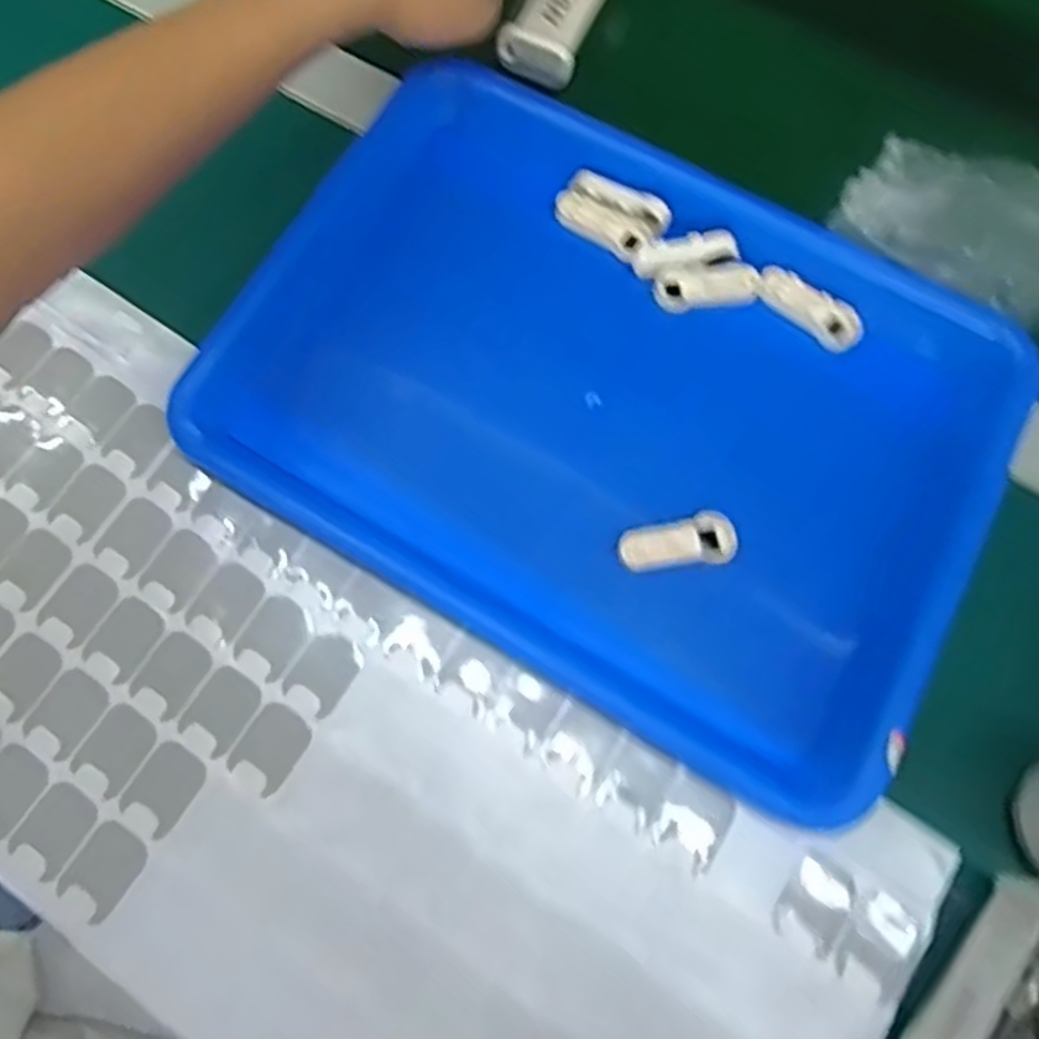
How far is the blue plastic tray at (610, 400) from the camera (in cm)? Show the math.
Endpoints: (300, 208), (957, 609)
Actual size ≈ 36.3 cm
Apparent size = √((957 - 300)² + (609 - 208)²) = 770 px
Focal length ≈ 880 px
Depth = focal length × actual size / apparent size = 880 × 36.3 / 770 = 41.5 cm
